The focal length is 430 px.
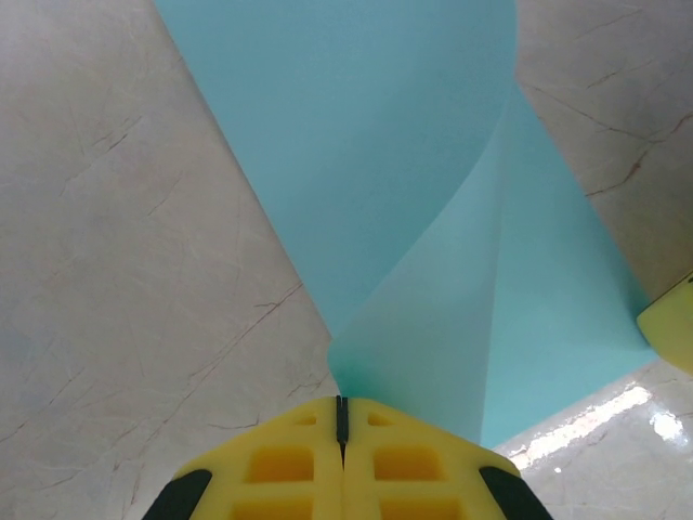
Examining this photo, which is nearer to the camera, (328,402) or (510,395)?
(328,402)

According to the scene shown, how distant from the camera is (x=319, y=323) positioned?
5.53 inches

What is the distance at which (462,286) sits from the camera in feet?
0.456

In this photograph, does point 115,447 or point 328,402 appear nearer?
point 328,402

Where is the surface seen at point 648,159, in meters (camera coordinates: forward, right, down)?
(0.138, 0.101, -0.033)

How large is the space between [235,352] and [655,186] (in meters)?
0.149

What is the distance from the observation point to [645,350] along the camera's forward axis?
13.5 centimetres

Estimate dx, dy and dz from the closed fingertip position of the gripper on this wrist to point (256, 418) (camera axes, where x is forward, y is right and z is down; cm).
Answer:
(4.7, -2.8, 1.6)

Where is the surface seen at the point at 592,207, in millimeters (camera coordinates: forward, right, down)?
(138, 83, -18)

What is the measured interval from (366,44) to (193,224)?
86mm

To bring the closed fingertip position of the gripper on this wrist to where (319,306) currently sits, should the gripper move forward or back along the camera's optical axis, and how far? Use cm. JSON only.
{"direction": "forward", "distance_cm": 4.8}

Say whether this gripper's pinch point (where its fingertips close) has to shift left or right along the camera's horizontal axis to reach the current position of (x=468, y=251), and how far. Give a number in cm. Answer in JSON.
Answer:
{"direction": "right", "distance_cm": 4.1}

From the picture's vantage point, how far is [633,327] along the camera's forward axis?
0.444 ft

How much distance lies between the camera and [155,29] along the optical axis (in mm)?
150

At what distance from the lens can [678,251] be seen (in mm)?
136

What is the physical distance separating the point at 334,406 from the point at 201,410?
7.5 cm

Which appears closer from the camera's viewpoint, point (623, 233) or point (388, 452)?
point (388, 452)

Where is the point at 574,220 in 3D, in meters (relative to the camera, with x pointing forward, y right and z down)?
(0.138, 0.077, -0.013)

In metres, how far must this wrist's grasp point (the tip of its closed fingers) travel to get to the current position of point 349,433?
0.020

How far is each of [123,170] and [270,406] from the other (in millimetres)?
95

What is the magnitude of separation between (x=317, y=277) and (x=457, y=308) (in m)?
0.047

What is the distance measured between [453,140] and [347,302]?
65 mm

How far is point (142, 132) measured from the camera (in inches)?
5.80

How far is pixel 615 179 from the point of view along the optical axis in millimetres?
139

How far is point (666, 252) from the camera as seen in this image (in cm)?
13.6
